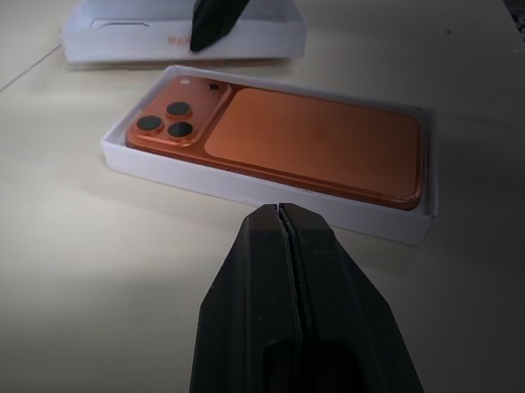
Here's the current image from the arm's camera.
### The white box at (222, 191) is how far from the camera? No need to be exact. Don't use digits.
two hundred fifteen millimetres

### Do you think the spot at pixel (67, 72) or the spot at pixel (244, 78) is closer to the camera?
the spot at pixel (244, 78)

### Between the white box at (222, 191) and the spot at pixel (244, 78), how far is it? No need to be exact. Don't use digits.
eighty-eight millimetres

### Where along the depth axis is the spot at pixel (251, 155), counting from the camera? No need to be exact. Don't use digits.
two hundred seven millimetres

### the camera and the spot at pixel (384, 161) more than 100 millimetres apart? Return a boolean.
true

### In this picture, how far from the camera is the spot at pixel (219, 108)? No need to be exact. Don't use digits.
two hundred thirty-five millimetres

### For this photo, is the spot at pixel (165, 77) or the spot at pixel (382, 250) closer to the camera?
the spot at pixel (382, 250)

